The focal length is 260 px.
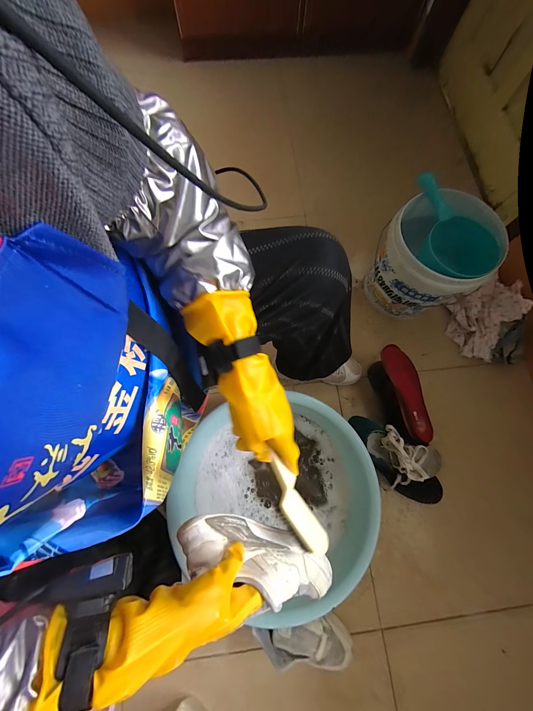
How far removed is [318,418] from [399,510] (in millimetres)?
332

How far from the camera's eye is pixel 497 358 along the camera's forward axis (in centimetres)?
79.1

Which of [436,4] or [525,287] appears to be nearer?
[525,287]

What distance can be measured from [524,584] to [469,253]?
2.672 feet

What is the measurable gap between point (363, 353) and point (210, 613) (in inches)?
27.12

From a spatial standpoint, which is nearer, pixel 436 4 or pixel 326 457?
pixel 326 457

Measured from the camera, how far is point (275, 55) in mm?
1156

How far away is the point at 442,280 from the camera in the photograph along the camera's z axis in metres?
0.611

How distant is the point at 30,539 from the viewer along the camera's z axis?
0.244m

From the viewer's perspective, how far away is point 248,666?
596 millimetres

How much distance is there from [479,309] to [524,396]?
10.94 inches

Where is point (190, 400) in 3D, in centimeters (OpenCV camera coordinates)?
(-12.6, 7.4, 43.8)

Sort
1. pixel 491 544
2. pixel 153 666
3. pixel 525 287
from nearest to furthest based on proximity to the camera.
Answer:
pixel 153 666 → pixel 491 544 → pixel 525 287

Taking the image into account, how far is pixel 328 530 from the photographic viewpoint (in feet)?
1.981

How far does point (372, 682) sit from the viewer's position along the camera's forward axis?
0.578 meters

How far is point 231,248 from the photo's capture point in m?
0.277

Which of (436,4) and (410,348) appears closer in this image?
(410,348)

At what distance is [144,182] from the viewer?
200 mm

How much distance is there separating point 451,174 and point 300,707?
181.7 centimetres

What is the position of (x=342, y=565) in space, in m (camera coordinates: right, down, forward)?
(0.153, 0.421, 0.528)

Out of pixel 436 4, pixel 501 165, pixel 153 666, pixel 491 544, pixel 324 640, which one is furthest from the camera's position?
pixel 436 4

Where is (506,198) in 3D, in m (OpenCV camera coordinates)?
(0.843, -0.549, 0.923)

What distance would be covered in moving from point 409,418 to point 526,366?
418mm
